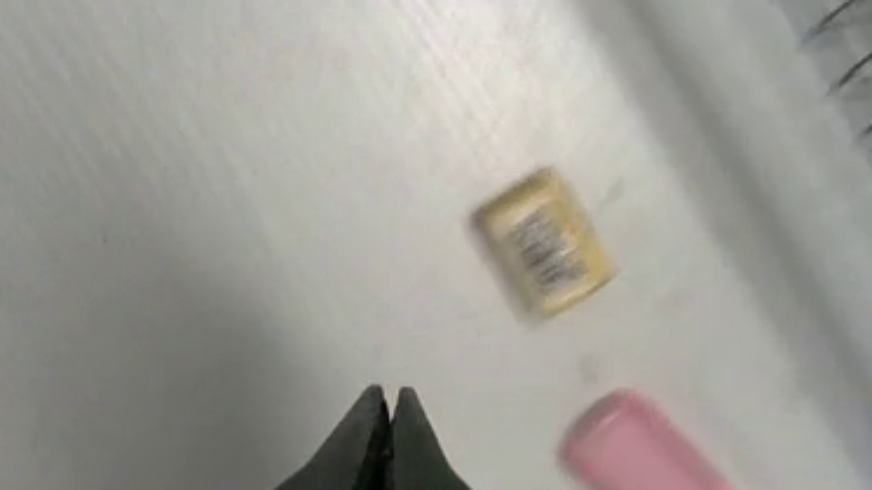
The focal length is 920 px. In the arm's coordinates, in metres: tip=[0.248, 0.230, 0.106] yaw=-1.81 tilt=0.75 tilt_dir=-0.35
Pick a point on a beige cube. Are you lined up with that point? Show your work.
Beige cube: pixel (542, 245)
Spot straight below the gripper: (366, 317)
Gap right in the image ~ 0.044 m
Gap up in the image ~ 0.021 m
Image right, in the arm's axes = (cos(yaw), sin(yaw)) = (cos(-1.81), sin(-1.81)) = (-0.237, -0.972)
Image up, in the arm's axes = (-sin(yaw), cos(yaw)) = (0.972, -0.237)
Move = gap right * image right + gap up * image up = 0.044 * (-0.237, -0.972) + 0.021 * (0.972, -0.237) = (0.010, -0.048) m
Goal = tip + move = (0.248, 0.230) + (0.010, -0.048) = (0.258, 0.182) m
Length of the move = sqrt(0.010**2 + (-0.048)**2) = 0.049 m
Lined up (within 0.02 m)? 0.049 >= 0.02, so no
